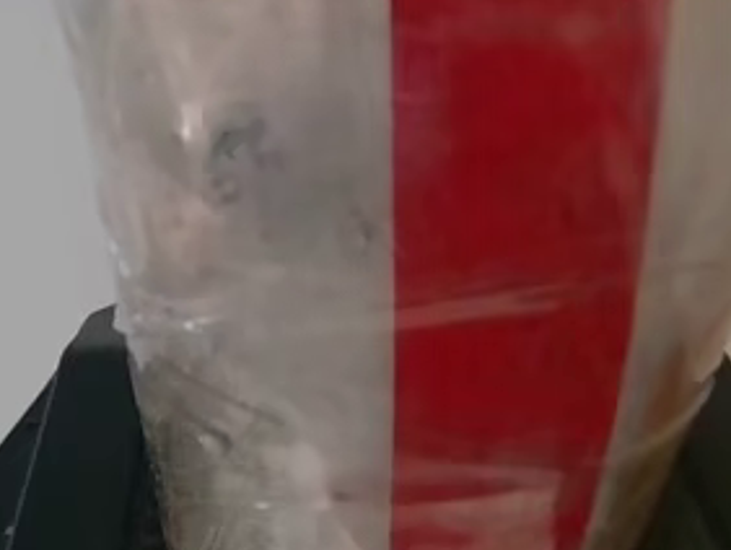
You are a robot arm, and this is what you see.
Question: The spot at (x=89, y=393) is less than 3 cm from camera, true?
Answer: No.

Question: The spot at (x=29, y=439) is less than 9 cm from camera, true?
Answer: Yes.

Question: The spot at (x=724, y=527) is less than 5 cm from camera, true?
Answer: No.

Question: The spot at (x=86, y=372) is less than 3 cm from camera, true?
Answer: No.

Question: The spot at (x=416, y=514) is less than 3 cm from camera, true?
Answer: No.

